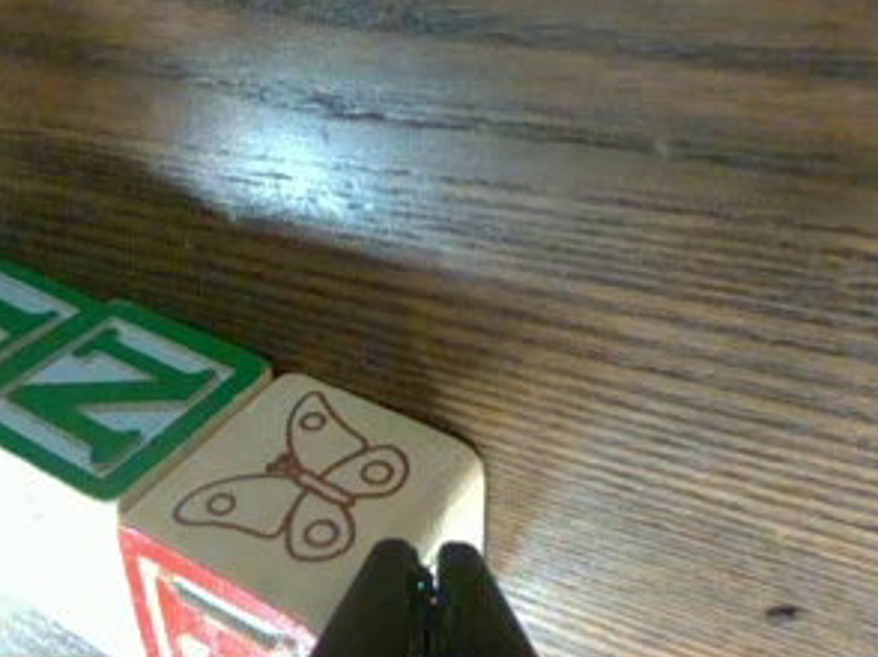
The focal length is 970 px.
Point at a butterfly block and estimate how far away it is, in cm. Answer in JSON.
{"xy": [324, 476], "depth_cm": 11.0}
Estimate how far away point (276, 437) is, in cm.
11.5
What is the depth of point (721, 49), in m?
0.078
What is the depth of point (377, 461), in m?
0.112
